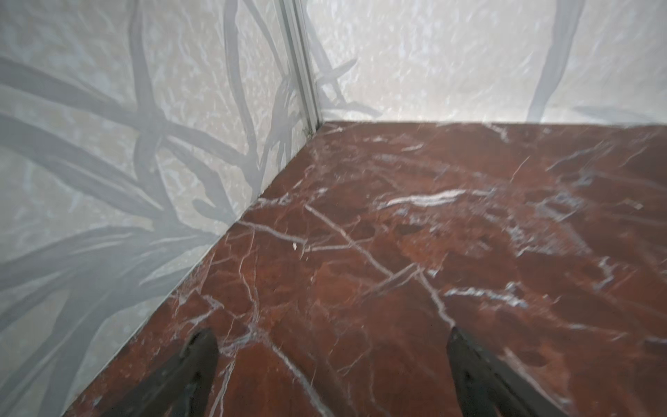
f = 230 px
From the camera, how far is the surface at (587,176)? Measure in metres.
=> 0.249 m
depth of the surface at (337,275)
Measure in metres.
=> 0.218 m
which of the surface at (270,394) and the surface at (165,159) does the camera see from farther away
=> The surface at (165,159)
How far off is the surface at (320,305) from whoever took this picture? Measure in metres.
=> 0.200 m
